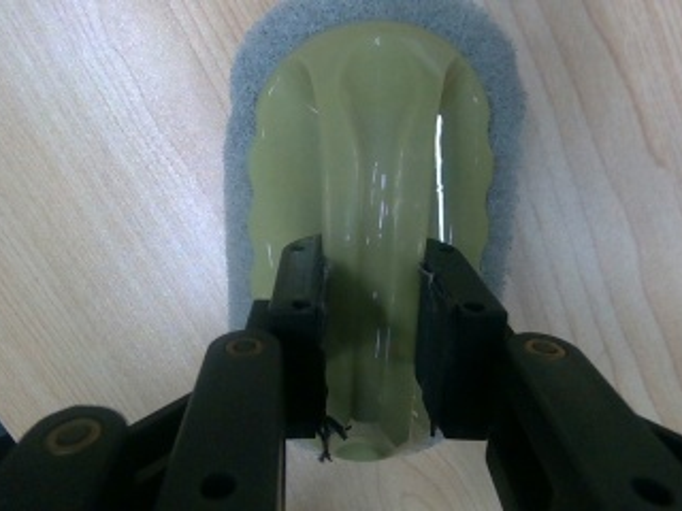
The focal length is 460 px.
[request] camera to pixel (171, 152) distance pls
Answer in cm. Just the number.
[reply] 15.0
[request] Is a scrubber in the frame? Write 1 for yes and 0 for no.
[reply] 1
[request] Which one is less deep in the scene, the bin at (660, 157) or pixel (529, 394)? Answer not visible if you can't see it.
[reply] not visible
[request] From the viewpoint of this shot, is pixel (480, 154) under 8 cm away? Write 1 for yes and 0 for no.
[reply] 0
